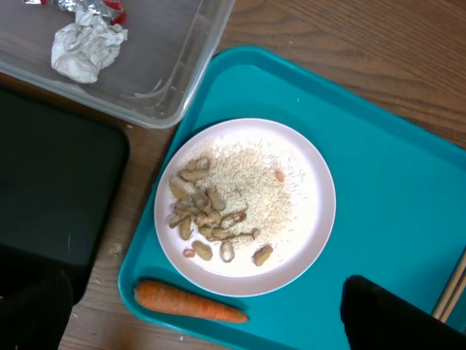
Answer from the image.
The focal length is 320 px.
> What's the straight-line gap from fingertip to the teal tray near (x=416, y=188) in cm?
~35.6 cm.
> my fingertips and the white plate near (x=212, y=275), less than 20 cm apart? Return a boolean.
False
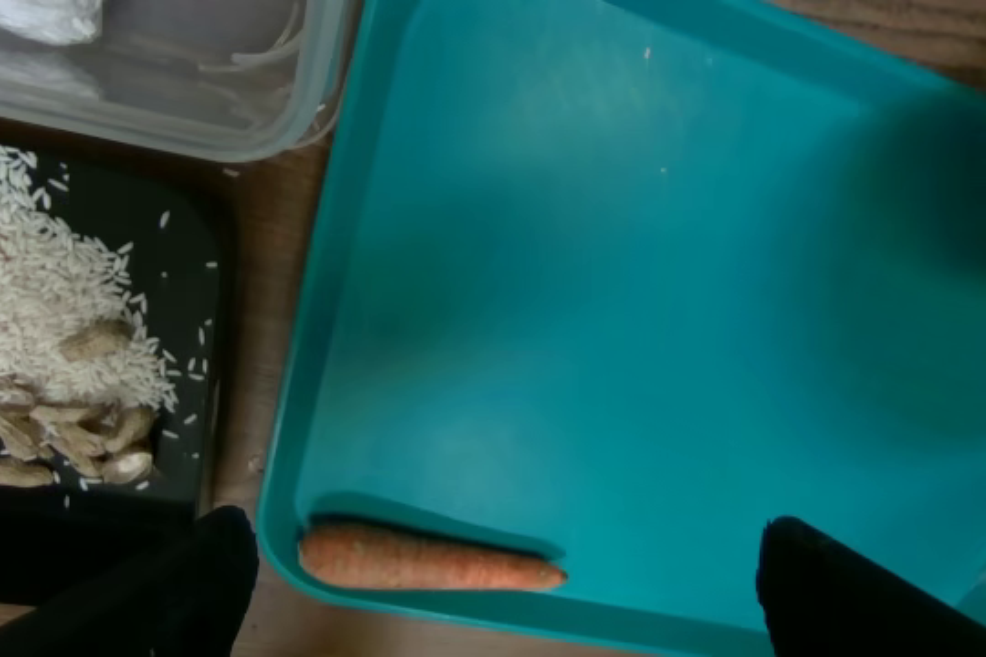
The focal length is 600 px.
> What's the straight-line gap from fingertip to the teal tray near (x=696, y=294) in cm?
~19.2 cm.
